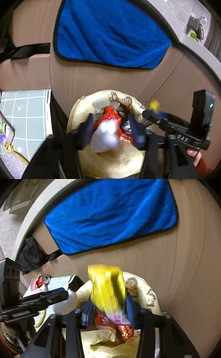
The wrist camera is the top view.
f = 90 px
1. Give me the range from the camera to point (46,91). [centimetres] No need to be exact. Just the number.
17
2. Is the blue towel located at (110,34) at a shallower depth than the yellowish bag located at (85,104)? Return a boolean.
True
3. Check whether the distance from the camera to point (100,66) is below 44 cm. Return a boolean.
True
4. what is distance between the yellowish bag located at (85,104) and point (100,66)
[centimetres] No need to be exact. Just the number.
10
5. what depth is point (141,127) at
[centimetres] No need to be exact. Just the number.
8
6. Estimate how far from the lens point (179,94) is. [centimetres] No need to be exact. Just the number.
27
